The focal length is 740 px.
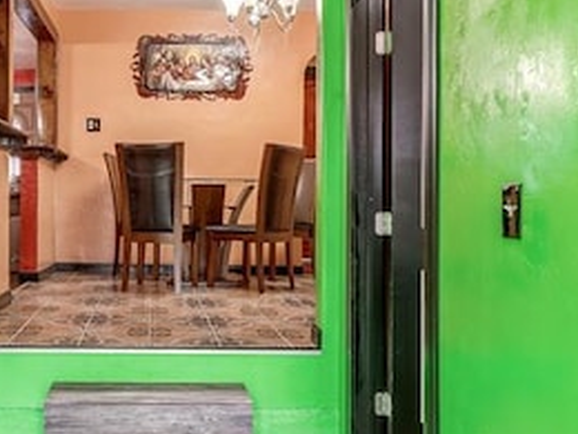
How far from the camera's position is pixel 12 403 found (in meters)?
2.86

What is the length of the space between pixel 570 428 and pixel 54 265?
5.81m

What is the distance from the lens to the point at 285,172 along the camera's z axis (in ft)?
16.6

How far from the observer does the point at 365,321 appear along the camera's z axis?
9.66ft

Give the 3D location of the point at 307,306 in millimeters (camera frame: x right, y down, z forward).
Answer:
(87, 547, 4703)

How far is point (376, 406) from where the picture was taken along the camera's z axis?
2.97 m

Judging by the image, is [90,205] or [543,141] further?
[90,205]

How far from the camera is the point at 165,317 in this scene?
402 centimetres

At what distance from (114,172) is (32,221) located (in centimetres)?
98

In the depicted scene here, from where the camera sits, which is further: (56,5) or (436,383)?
(56,5)

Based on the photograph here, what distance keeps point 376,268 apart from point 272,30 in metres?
4.64

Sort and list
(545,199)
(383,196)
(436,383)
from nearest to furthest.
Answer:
(545,199), (436,383), (383,196)

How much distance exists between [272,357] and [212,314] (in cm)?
112

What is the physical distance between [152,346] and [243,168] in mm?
4235

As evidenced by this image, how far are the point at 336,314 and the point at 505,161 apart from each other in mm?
1473

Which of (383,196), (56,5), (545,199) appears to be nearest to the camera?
(545,199)

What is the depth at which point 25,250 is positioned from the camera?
574 cm

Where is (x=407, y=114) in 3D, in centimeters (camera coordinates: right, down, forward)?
(42, -39, 296)

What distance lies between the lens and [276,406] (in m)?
3.05

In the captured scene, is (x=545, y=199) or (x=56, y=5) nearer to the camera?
(x=545, y=199)

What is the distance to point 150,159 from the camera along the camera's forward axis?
4.84 meters

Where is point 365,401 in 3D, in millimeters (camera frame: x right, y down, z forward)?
(268, 701, 2951)

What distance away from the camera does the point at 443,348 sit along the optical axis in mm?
2050
